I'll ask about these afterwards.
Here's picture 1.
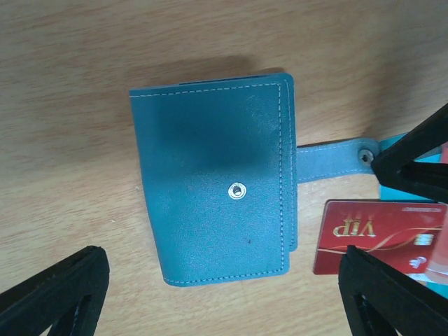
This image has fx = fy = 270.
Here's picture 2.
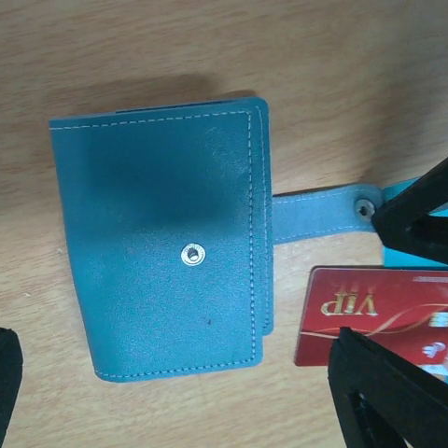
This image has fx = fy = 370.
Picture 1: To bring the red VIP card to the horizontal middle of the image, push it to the left.
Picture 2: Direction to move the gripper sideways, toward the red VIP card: right.
